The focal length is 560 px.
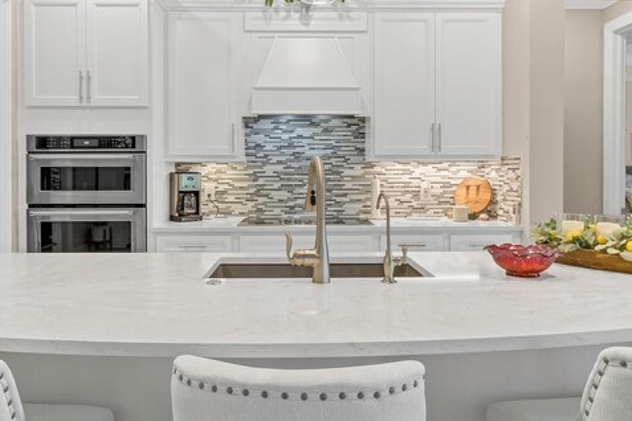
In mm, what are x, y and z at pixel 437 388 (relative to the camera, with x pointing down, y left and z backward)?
(475, -325, -1519)

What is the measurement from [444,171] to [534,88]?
39.1 inches

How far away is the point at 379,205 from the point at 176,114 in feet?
5.32

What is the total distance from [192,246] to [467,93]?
2189 mm

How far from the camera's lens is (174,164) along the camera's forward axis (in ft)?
13.5

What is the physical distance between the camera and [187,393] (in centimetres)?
96

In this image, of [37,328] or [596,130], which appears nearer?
[37,328]

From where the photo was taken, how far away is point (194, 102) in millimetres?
3881

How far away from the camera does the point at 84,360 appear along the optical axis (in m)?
1.48

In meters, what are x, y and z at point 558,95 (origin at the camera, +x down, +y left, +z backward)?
(-0.73, -1.54, -3.56)

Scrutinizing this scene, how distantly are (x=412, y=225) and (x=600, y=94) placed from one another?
231cm

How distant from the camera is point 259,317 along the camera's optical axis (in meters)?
1.37

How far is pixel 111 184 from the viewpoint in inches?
140

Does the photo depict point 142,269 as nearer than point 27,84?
Yes

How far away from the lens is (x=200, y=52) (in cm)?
387

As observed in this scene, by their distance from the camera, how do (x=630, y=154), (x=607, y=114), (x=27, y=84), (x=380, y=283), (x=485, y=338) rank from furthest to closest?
(x=630, y=154) → (x=607, y=114) → (x=27, y=84) → (x=380, y=283) → (x=485, y=338)

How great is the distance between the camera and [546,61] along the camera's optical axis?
3.54m

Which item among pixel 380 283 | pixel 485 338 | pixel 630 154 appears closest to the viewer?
pixel 485 338

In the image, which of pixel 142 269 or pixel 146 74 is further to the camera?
pixel 146 74

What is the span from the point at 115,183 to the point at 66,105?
0.61 metres

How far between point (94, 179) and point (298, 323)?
2.68 meters

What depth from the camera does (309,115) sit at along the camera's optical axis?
13.9 ft

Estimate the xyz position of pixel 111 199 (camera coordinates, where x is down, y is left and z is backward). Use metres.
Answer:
(-0.07, 1.31, -3.57)
